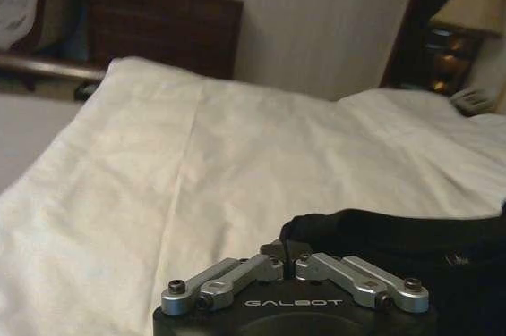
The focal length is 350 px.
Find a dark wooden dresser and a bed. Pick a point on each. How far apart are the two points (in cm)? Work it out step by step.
Dark wooden dresser: at (165, 25), depth ≈ 266.6 cm
Bed: at (156, 174), depth ≈ 73.6 cm
Difference across the image ≈ 122.1 cm
Depth difference = 266.6 - 73.6 = 193.0 cm
Total distance = √(difference across the image² + depth difference²) = √(122.1² + 193.0²) = 228.4 cm
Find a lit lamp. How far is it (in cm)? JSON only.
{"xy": [473, 4], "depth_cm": 203.8}
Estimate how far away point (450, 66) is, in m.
2.252
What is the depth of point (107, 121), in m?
0.949
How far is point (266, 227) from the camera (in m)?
0.658
